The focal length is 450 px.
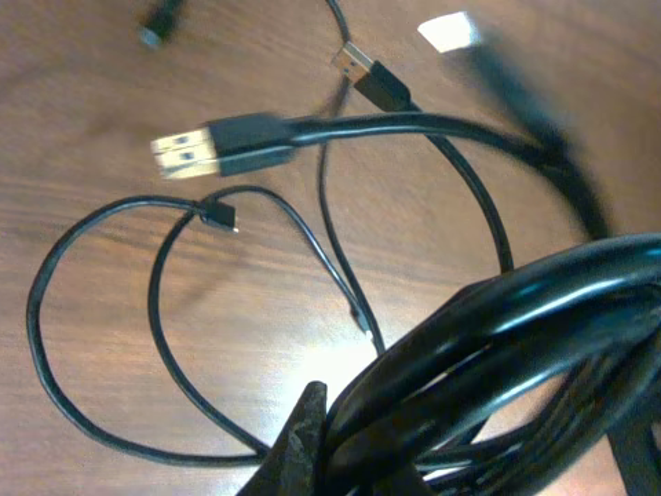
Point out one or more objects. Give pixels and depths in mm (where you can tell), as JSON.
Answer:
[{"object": "tiny plug", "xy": [223, 218], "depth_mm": 348}, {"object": "smaller metal plug", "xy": [369, 72]}, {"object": "table", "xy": [3, 138], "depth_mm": 291}, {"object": "USB-A plug", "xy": [190, 149]}]

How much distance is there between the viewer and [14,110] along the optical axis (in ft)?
0.957

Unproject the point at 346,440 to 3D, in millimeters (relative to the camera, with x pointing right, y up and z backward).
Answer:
(3, -30, -70)

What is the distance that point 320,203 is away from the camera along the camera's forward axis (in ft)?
1.248

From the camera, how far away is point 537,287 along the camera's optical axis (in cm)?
7.2

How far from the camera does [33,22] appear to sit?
11.51 inches

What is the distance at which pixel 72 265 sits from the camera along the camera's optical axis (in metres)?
0.311

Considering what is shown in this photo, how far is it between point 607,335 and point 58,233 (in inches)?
12.93

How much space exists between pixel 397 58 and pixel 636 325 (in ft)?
1.223

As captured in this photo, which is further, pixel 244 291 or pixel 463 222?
pixel 463 222

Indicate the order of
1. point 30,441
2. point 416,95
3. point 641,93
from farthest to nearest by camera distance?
point 641,93
point 416,95
point 30,441

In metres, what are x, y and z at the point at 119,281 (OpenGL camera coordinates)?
(-0.150, -0.024, -0.323)

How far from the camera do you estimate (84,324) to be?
317mm

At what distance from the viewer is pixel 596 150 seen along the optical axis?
1.691ft

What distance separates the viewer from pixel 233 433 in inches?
14.35

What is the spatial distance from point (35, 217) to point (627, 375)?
0.335 meters

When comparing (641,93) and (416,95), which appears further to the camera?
(641,93)
